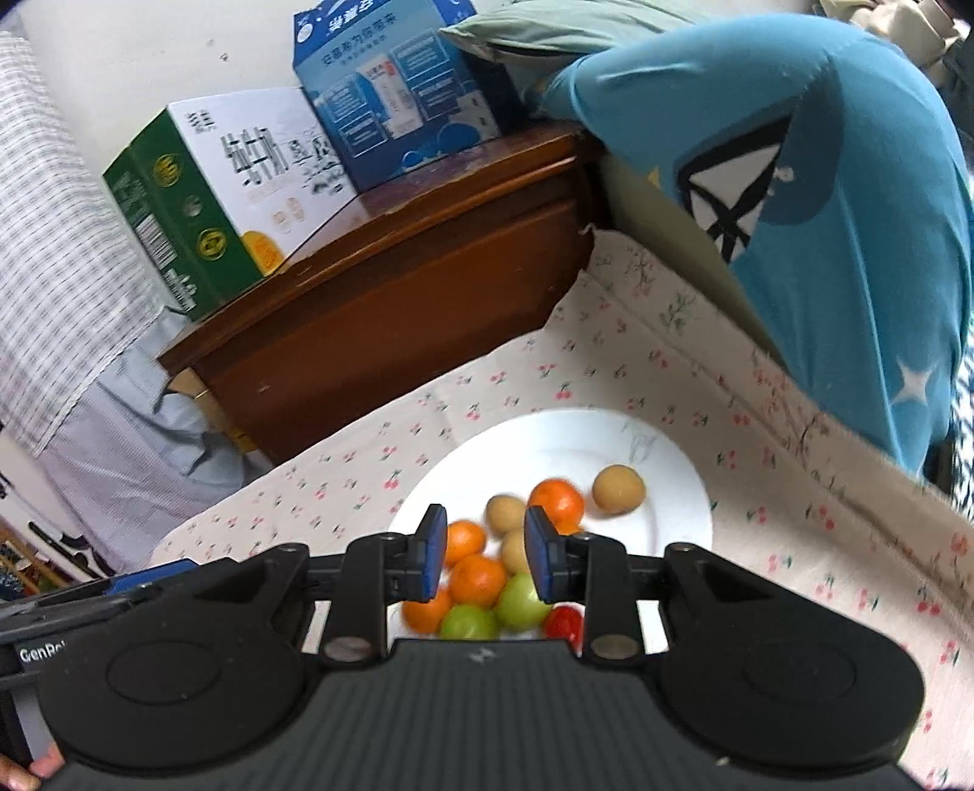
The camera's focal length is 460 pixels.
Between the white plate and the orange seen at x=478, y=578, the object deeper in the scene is the white plate.
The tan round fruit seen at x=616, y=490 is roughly 2.9 cm across.
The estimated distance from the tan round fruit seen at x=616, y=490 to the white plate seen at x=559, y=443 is 7.0 cm.
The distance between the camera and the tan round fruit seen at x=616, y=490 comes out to 24.1 cm.
